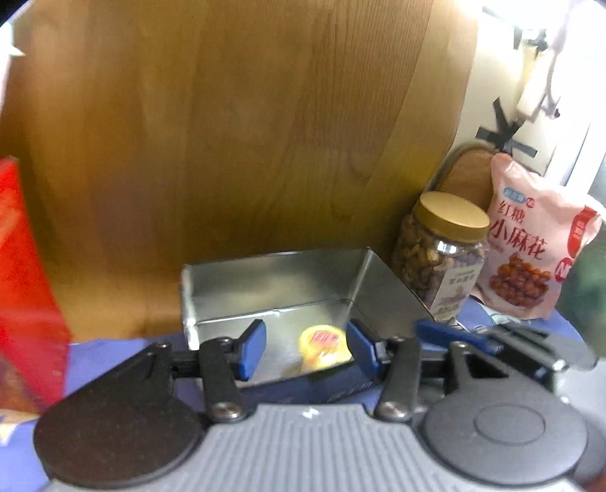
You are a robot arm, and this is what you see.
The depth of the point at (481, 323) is 35.2 cm.
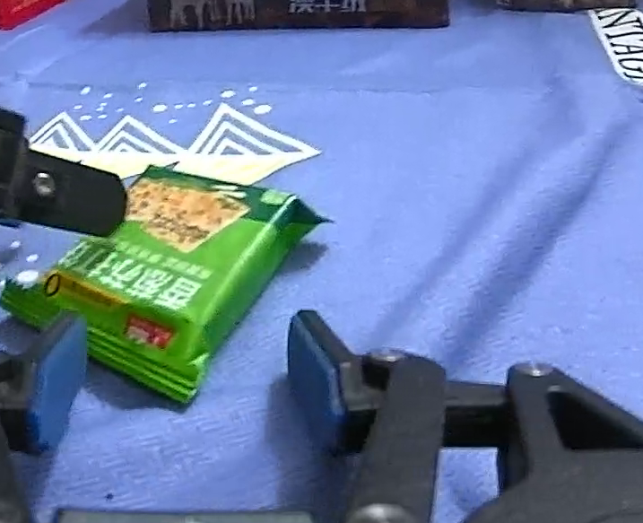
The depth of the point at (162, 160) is 26.7 cm.
